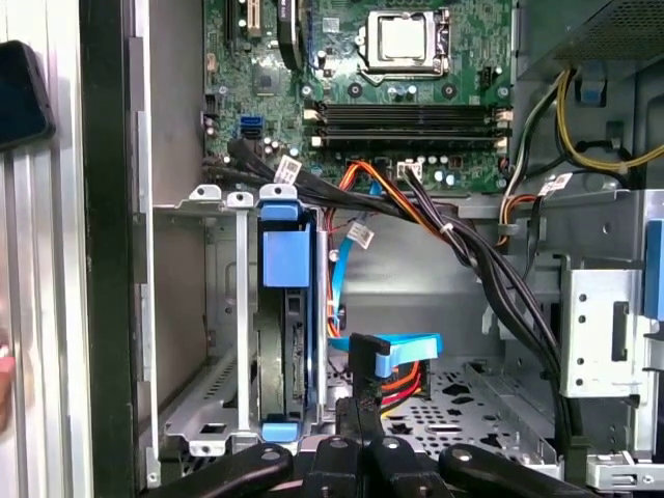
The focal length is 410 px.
camera to the point at x=642, y=379 distance pls
Give it in cm. Number only. 19.1
The point at x=71, y=184 is how far from the camera in cm? Number only. 34.7
the camera and the point at x=382, y=114 less than 51 centimeters apart? Return a boolean. true
What distance is there between the point at x=499, y=44 and the point at x=377, y=146 in cm? Number only. 13.1
